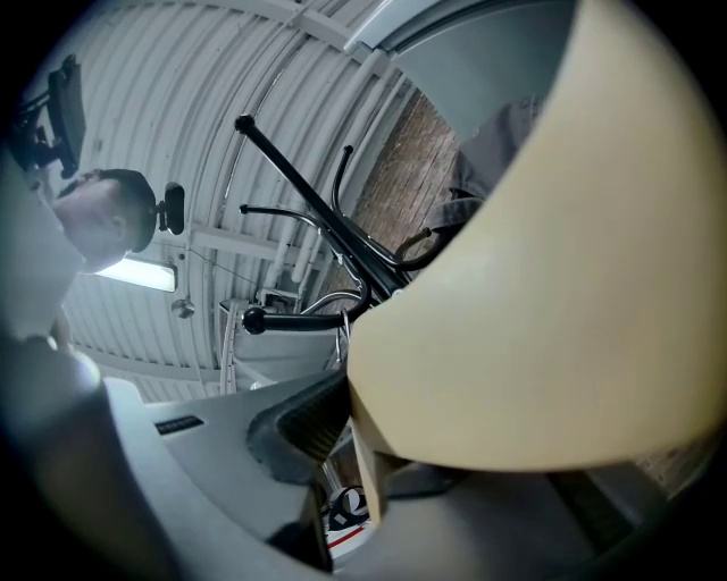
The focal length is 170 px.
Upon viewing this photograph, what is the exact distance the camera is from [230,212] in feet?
3.75

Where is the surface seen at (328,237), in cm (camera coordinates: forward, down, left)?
(24.3, -7.3, 5.4)

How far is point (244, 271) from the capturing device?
1.45m

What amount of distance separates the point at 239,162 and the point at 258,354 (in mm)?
1402

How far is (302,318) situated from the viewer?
0.13 meters

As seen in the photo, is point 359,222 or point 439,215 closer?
point 439,215

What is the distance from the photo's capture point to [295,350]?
2.847ft

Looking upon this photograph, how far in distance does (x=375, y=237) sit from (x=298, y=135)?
1.11 m

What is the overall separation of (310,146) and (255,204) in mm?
672

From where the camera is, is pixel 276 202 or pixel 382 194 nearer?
pixel 382 194

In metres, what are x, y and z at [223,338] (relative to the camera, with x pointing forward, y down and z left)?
(1.394, 0.517, 1.431)

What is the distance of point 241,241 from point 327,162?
89.3 cm

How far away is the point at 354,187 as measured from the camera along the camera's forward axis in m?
1.20

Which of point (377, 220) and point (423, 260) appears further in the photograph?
point (377, 220)

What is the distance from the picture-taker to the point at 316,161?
0.95 meters

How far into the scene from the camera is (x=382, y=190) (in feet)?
3.34

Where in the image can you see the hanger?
(545, 296)

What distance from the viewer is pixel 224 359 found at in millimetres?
462
